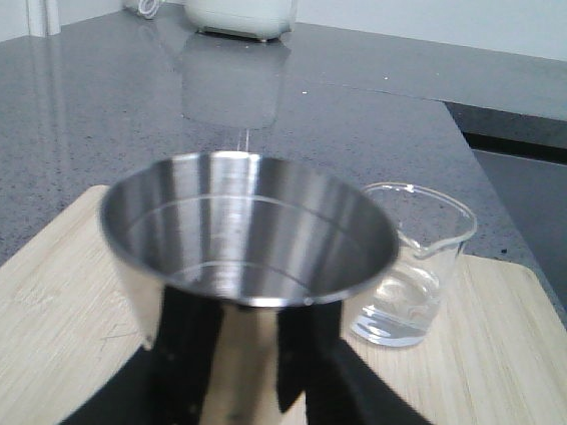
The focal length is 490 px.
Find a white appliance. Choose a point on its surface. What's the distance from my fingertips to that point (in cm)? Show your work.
Where the fingertips would meet: pixel (245, 361), depth ≈ 11.6 cm
White appliance: pixel (236, 15), depth ≈ 90.1 cm
Ahead = object depth - fingertip depth = 90.1 - 11.6 = 78.5 cm
Right of the fingertips ≈ -1.8 cm
Down from the fingertips ≈ -40.5 cm
Total distance = √(ahead² + right² + down²) = √(78.5² + (-1.8)² + (-40.5)²) = 88.4 cm
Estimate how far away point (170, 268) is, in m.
0.107
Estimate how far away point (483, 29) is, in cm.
117.9
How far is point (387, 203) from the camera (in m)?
0.234
